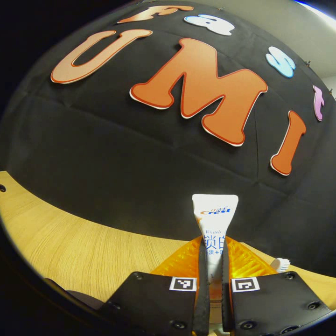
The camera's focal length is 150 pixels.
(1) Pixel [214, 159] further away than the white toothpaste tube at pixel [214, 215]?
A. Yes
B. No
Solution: A
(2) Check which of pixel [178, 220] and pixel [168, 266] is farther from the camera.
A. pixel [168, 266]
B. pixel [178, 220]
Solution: B
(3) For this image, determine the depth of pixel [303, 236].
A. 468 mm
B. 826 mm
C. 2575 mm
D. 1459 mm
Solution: A
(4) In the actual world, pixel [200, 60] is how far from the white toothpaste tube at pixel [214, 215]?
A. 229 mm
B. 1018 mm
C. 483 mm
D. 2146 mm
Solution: C
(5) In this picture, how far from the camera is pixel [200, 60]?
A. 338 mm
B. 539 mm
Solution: A
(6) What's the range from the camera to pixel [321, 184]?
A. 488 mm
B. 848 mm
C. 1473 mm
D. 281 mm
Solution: A
